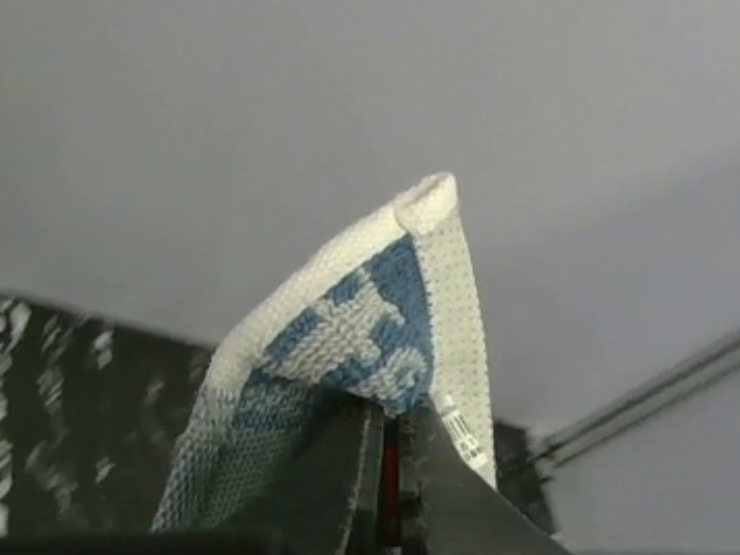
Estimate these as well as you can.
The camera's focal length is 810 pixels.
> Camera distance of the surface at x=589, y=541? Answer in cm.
Roughly 91.6cm from the viewpoint.
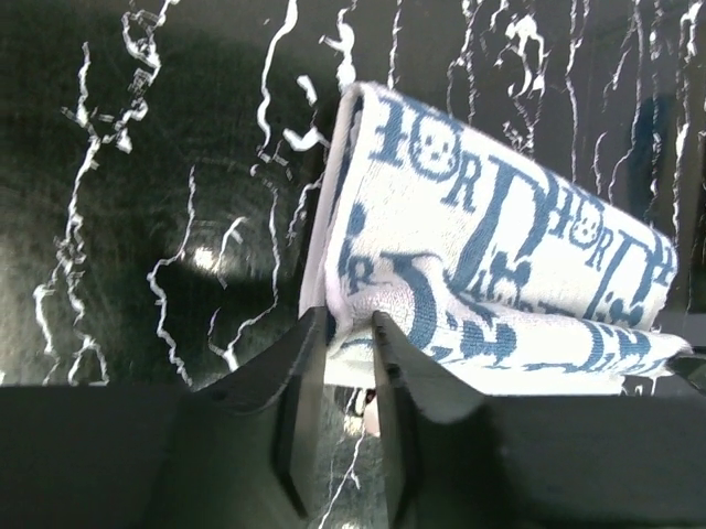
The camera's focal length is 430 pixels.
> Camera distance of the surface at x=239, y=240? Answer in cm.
Roughly 16.7cm from the viewpoint.
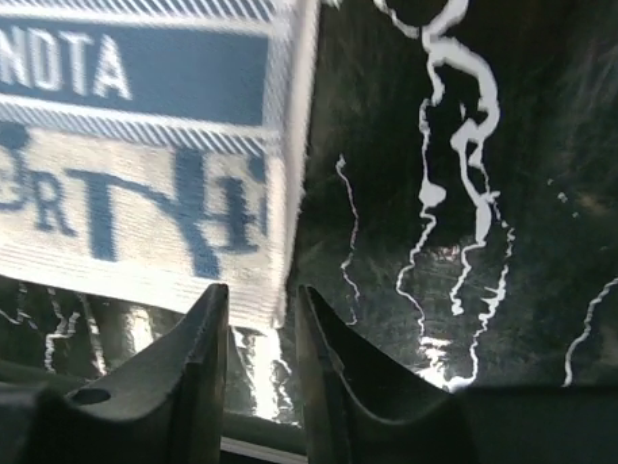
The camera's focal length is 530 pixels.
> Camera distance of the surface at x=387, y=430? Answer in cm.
Roughly 4.5cm from the viewpoint.
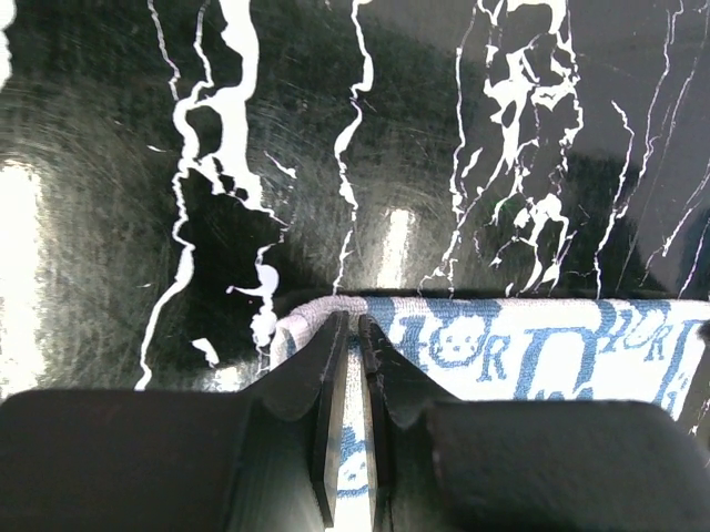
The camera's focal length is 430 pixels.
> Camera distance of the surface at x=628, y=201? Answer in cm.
Roughly 19.8cm from the viewpoint.
